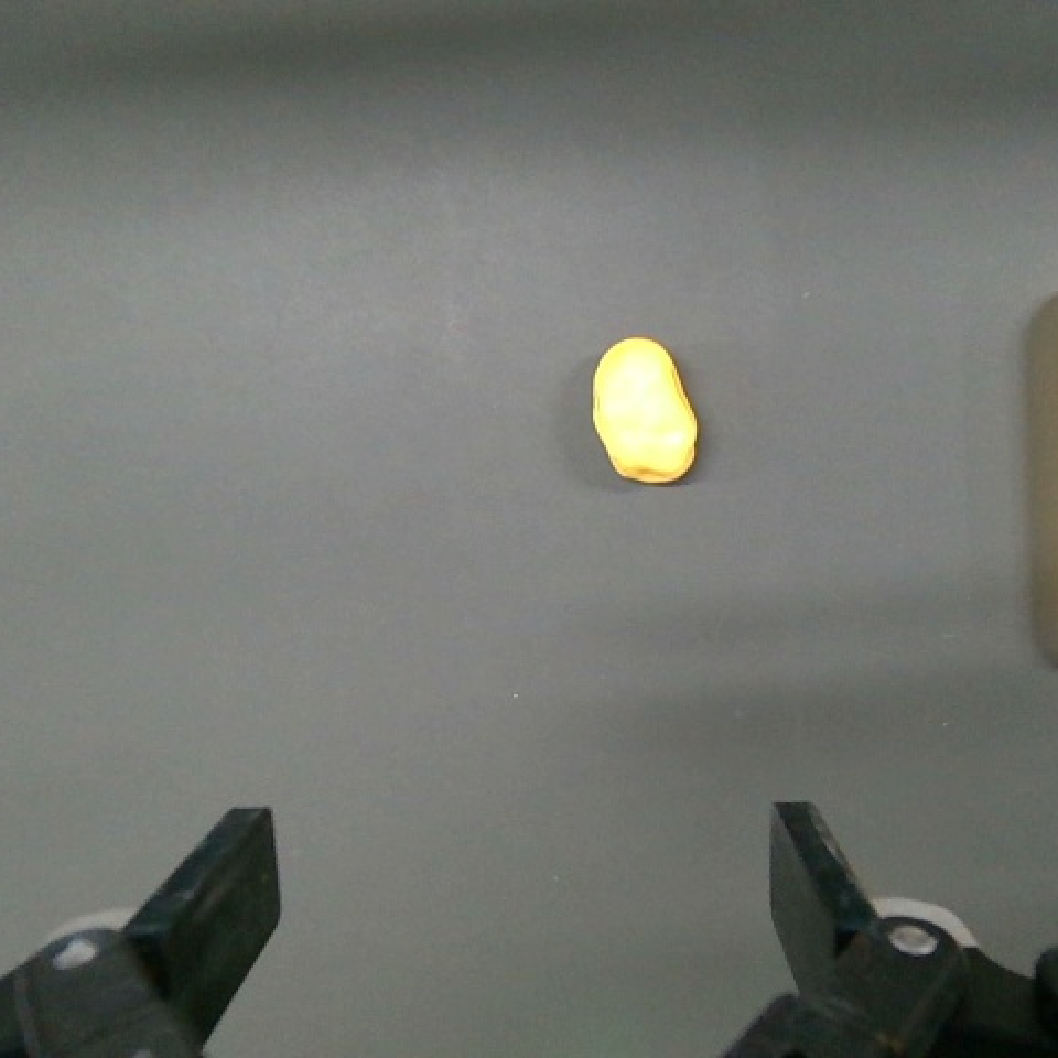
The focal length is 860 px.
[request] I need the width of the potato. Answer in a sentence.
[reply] A gripper closing on the potato needs an opening of about 2.6 inches.
